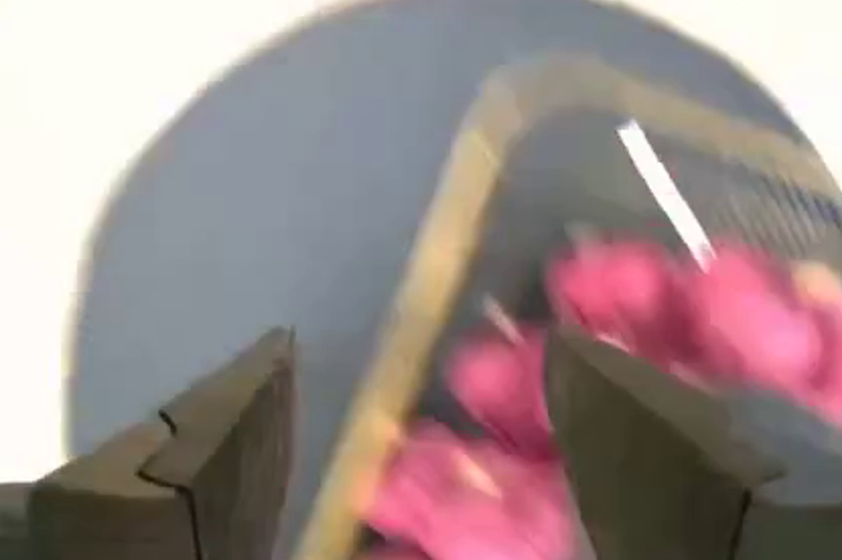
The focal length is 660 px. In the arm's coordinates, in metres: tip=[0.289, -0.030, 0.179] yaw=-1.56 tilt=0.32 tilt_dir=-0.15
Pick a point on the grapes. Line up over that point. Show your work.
Grapes: pixel (700, 327)
Going straight down, the gripper lands at: (362, 272)
Offset right in the image ≈ 0.113 m
Offset up in the image ≈ -0.014 m
Image right, in the arm's axes = (cos(yaw), sin(yaw)) = (cos(-1.56), sin(-1.56)) = (0.011, -1.000)
Image up, in the arm's axes = (-sin(yaw), cos(yaw)) = (1.000, 0.011)
Move = offset right · image right + offset up · image up = 0.113 · (0.011, -1.000) + (-0.014) · (1.000, 0.011) = (-0.013, -0.113) m
New position = tip + move = (0.289, -0.030) + (-0.013, -0.113) = (0.276, -0.143) m
Distance to move = √((-0.013)² + (-0.113)²) = 0.114 m
Lined up before moving (within 0.02 m)? 0.114 ≥ 0.02, so no
